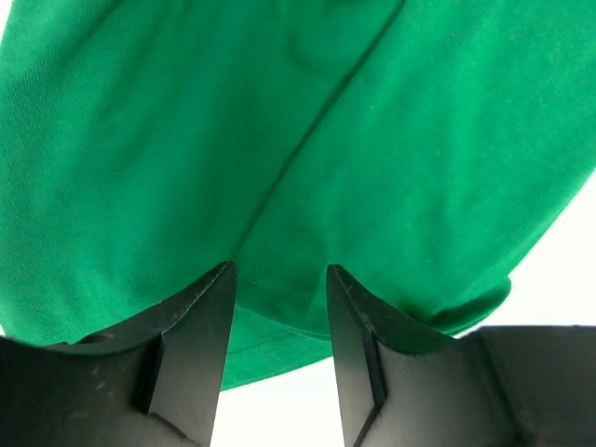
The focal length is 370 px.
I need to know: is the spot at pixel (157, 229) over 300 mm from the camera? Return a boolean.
False

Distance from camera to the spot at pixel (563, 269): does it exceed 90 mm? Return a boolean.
True

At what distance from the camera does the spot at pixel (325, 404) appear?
206 mm

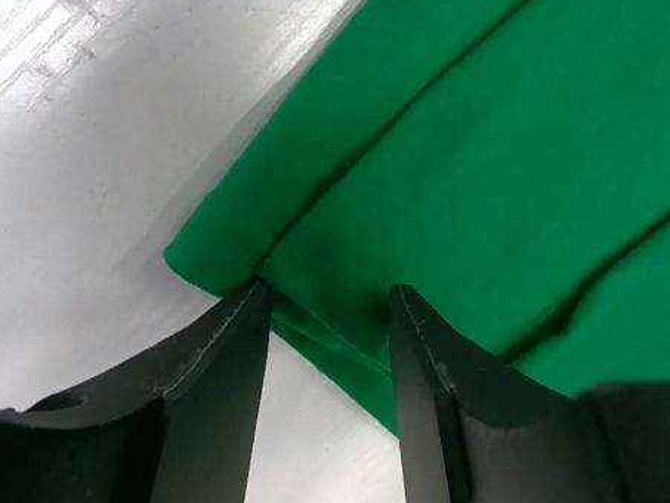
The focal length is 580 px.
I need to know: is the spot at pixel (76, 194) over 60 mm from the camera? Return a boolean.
True

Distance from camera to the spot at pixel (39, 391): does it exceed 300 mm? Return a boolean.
False

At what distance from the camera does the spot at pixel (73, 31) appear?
122 mm

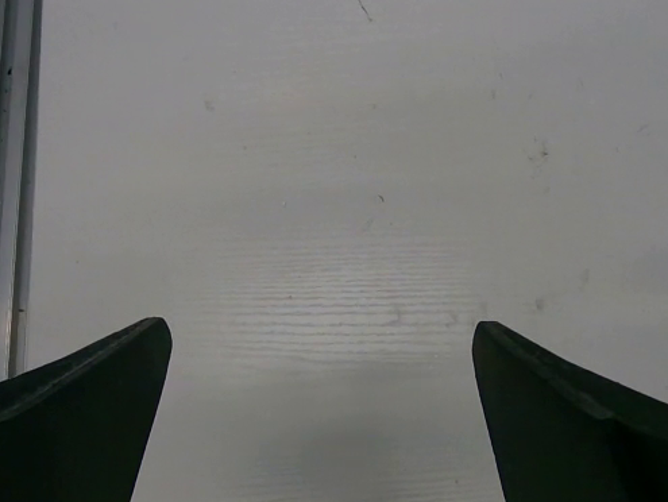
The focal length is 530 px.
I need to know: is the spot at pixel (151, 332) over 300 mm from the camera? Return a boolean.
False

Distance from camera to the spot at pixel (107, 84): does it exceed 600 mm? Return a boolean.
False

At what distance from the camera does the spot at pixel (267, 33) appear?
314 mm

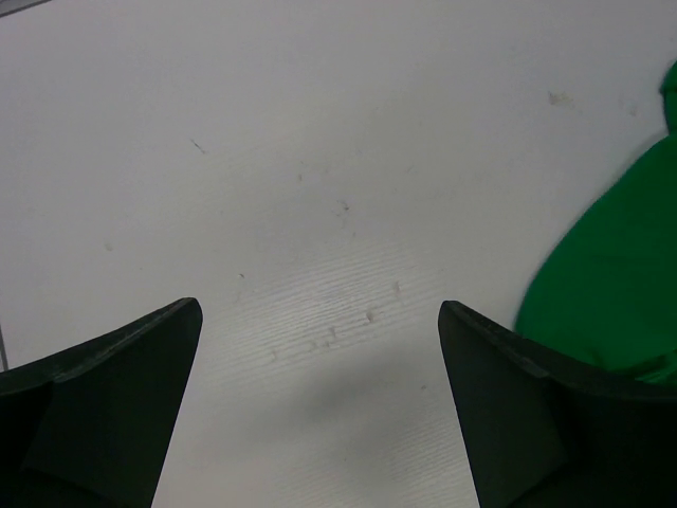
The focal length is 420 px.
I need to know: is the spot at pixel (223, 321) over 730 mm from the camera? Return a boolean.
False

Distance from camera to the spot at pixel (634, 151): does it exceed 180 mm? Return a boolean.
True

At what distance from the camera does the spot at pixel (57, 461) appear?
75 mm

